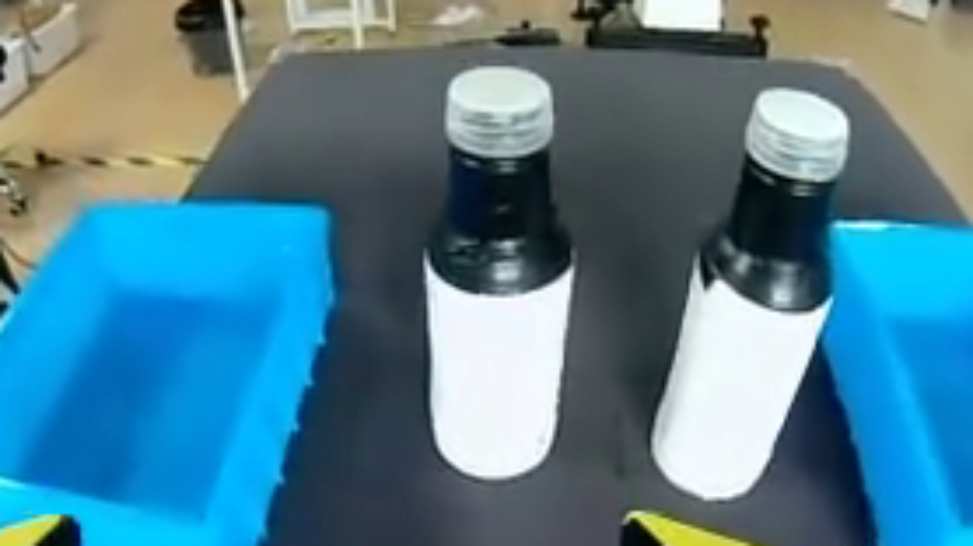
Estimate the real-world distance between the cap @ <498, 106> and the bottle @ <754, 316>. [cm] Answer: 13.2
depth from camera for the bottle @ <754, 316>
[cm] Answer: 26.8
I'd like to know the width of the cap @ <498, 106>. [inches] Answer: 1.5
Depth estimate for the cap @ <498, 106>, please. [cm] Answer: 25.8
